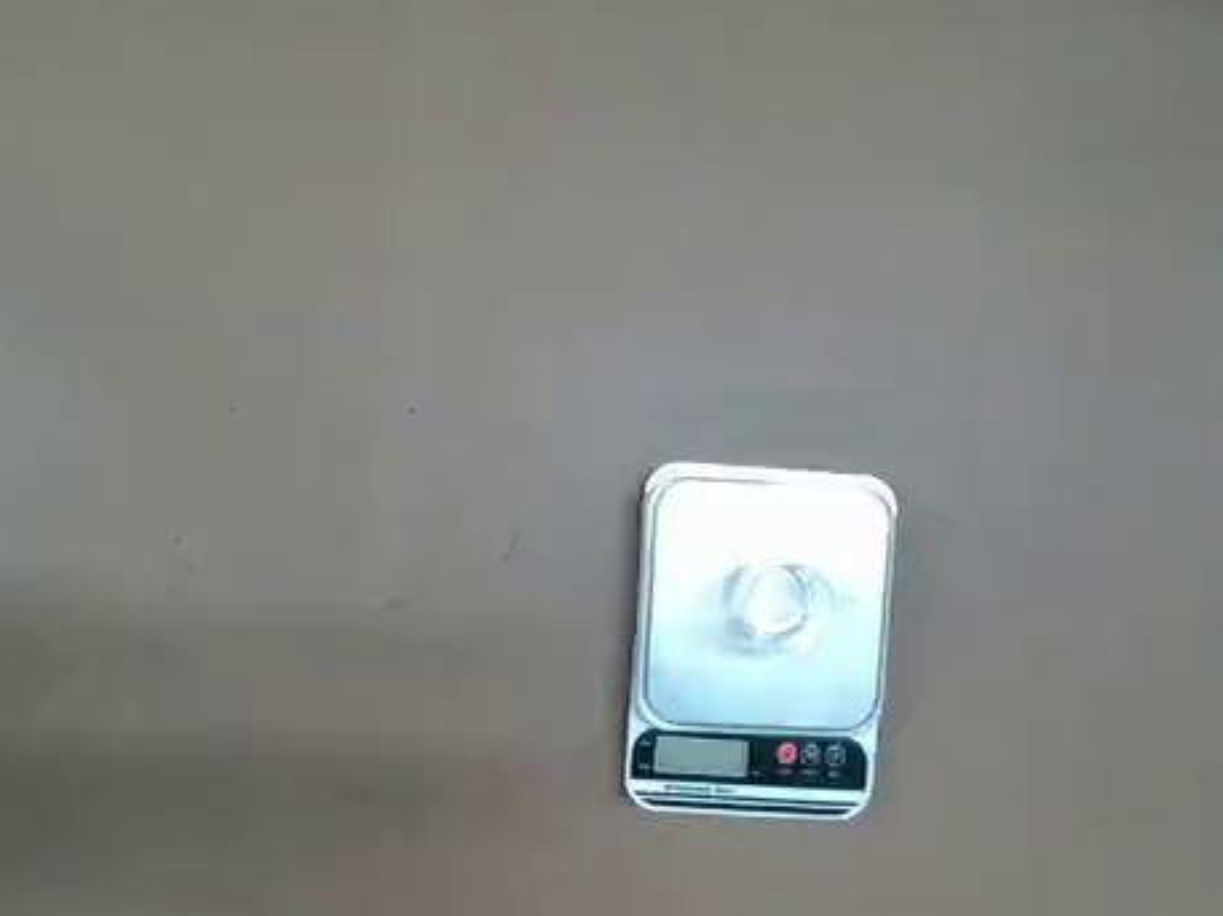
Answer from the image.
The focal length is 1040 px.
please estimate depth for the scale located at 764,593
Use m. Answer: 0.584 m
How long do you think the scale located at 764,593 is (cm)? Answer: 20.3 cm
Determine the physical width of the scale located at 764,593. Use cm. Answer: 14.3 cm
